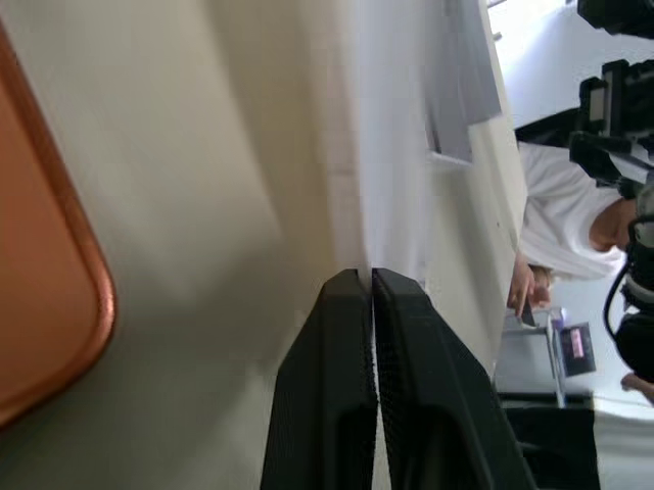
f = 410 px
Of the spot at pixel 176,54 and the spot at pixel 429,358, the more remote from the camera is the spot at pixel 176,54.
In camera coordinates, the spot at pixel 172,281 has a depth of 8.0 centimeters.
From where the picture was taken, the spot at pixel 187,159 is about 8.9 centimeters away.
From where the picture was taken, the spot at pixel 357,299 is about 7.8 centimeters away.
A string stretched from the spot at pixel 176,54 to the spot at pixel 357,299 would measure 6.9 centimeters.
